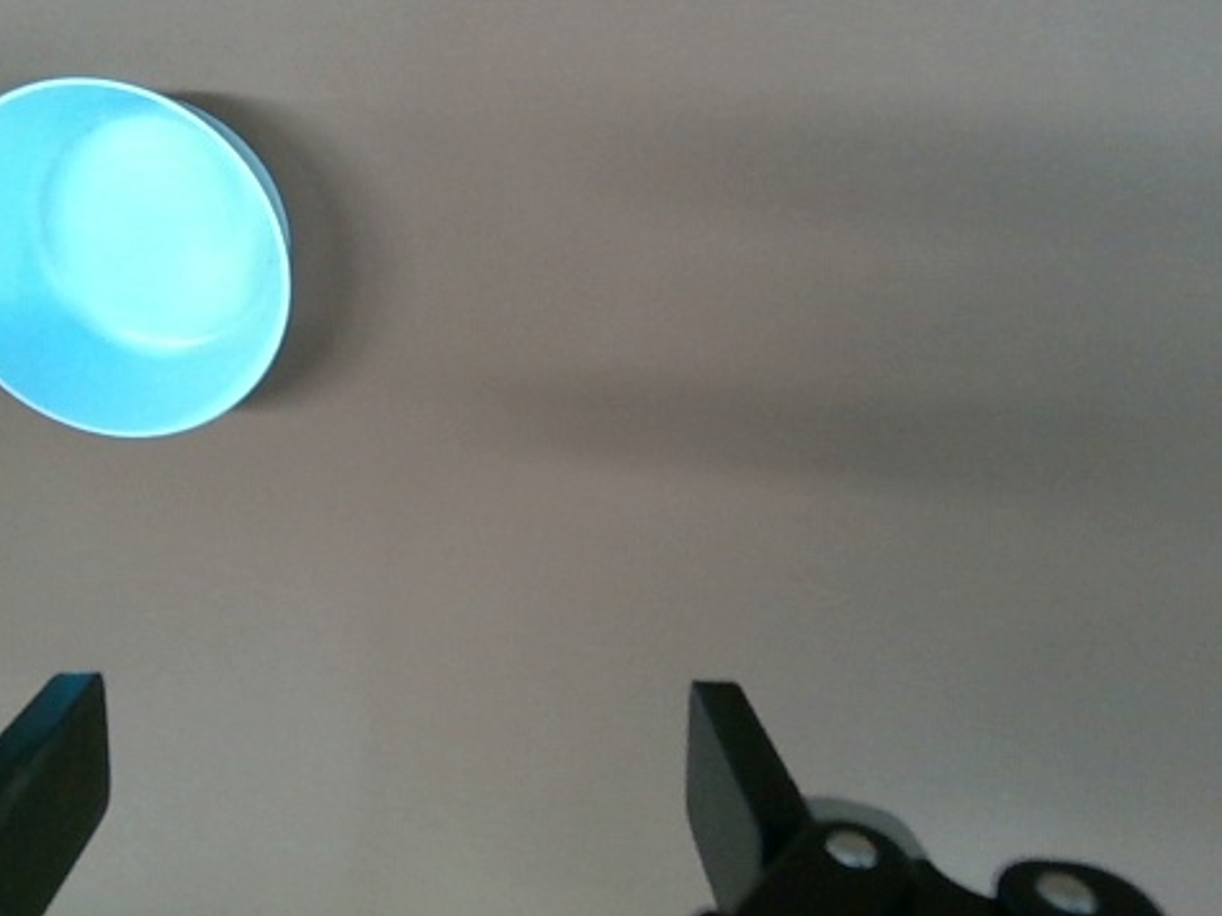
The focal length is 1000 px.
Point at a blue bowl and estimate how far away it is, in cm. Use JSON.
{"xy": [106, 258], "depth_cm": 35.9}
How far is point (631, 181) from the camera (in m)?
0.337
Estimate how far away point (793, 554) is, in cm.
38.4
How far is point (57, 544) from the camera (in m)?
0.411
